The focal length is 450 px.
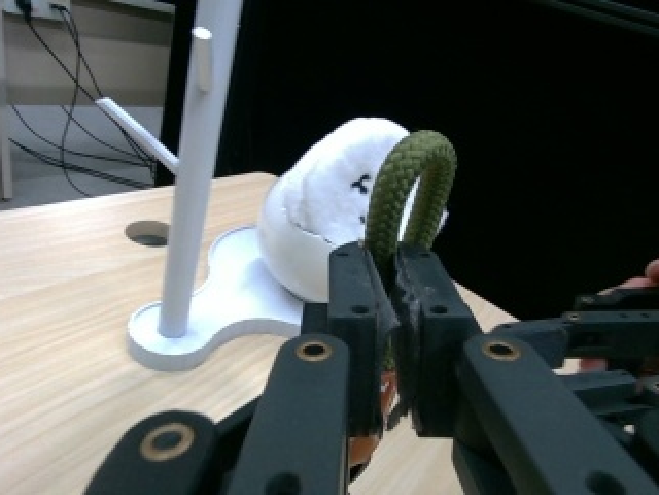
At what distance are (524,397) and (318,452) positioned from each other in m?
0.030

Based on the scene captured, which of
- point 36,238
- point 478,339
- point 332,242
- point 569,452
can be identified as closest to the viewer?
point 569,452

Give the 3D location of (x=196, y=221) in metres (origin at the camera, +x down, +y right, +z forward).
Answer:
(-0.016, -0.081, 0.275)

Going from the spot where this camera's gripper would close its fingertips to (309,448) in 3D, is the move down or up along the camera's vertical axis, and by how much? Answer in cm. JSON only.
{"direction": "down", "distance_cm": 1.6}

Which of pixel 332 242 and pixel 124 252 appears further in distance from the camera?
pixel 124 252

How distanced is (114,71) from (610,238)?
1.606m

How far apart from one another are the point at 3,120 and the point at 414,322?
170.4cm

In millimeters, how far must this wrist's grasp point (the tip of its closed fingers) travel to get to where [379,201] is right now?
19

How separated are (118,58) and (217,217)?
133.9 centimetres

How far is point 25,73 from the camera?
4.469ft

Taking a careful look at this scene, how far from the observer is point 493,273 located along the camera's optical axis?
119.9 centimetres

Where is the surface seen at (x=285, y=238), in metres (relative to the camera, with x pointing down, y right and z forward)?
(-0.007, -0.034, 0.347)

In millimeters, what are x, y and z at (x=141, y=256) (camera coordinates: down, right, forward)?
(8, -168, 405)

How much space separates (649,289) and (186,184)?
25.5 centimetres

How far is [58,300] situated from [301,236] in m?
0.184

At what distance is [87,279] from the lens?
35.9cm

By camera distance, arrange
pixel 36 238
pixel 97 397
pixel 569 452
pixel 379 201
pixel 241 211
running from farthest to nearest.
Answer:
pixel 241 211
pixel 36 238
pixel 97 397
pixel 379 201
pixel 569 452

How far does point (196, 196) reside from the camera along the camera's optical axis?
26.4 cm

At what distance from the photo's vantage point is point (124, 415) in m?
0.270

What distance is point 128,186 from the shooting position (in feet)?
5.985

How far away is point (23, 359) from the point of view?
28.2 cm

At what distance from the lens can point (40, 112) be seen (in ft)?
6.735

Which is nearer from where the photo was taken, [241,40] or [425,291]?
[425,291]

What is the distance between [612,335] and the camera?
0.202m

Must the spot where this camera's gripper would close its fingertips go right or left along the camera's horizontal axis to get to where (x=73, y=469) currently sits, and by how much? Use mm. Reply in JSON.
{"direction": "left", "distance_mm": 147}

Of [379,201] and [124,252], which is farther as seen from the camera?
[124,252]

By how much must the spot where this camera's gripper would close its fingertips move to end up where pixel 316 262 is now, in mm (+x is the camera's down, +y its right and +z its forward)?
(4, -23, 230)
